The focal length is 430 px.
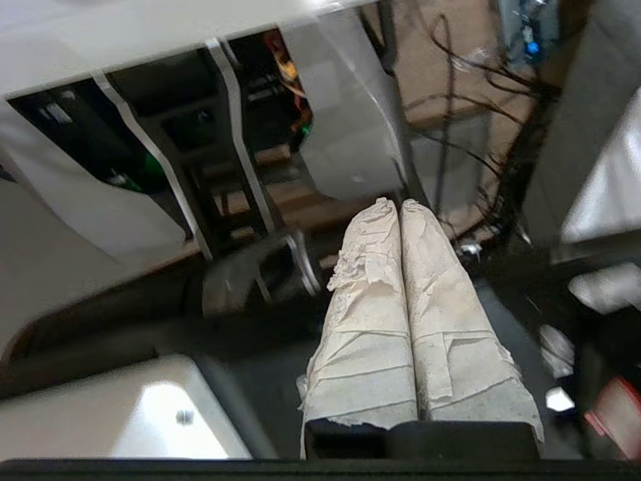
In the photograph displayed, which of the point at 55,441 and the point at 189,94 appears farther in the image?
the point at 189,94

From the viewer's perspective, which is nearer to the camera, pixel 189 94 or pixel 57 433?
pixel 57 433

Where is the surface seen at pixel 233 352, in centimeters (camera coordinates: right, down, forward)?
(-4.4, 5.7, 22.3)

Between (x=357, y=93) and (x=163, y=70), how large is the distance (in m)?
0.27

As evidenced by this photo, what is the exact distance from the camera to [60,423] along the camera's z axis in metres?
0.23

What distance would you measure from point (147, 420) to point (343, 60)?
538 mm

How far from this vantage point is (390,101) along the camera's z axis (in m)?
0.66

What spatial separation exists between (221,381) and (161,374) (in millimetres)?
30

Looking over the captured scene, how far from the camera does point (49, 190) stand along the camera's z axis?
684 mm

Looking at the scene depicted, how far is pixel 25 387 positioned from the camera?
242mm

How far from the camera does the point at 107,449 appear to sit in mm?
215

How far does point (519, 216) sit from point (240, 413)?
1.12m

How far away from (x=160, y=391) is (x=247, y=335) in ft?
0.16

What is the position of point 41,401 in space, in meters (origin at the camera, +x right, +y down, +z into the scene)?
(-0.143, 0.083, 0.233)

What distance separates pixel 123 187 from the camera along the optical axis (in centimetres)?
69.0

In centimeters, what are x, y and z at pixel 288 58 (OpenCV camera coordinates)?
(-4.3, -25.3, 60.6)

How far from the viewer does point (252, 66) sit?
0.61m

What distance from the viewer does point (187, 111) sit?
1.991 ft

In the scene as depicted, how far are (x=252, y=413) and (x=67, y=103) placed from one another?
1.762ft

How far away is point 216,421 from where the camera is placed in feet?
0.75
